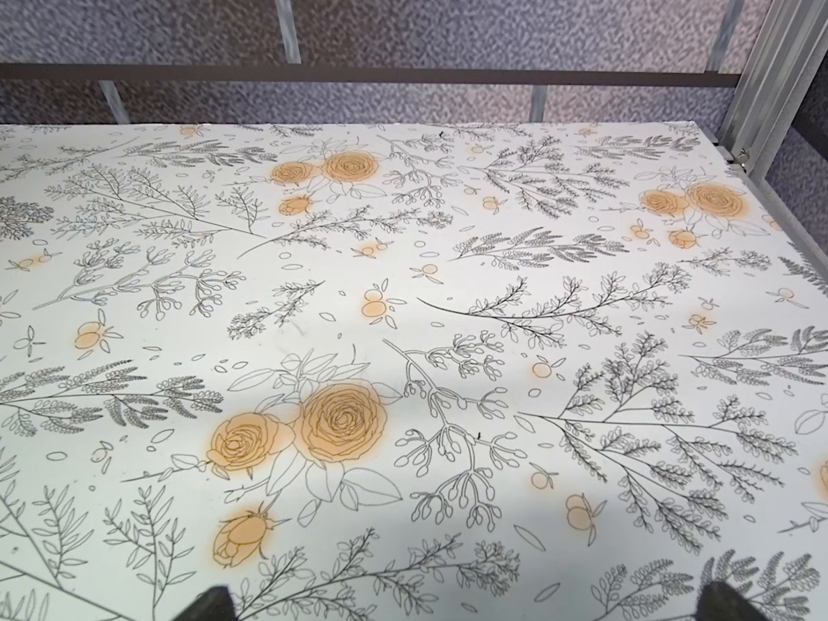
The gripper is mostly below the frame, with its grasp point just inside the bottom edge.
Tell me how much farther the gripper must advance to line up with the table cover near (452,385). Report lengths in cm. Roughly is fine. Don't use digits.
Thirteen centimetres
